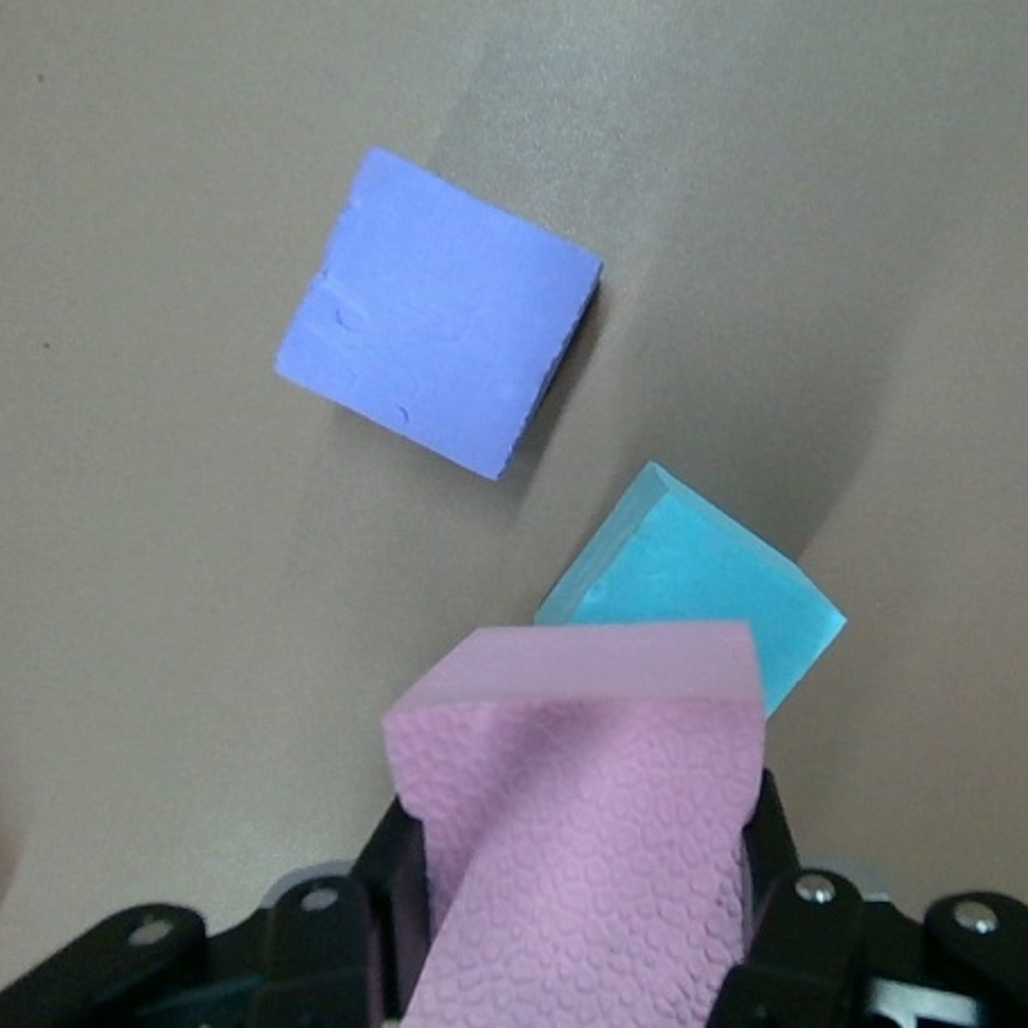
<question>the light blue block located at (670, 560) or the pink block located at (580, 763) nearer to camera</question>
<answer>the pink block</answer>
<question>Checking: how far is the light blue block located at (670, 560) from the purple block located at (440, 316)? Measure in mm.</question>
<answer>81 millimetres</answer>
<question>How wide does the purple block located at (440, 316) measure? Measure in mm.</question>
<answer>59 millimetres</answer>
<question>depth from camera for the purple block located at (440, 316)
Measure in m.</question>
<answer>0.205 metres</answer>
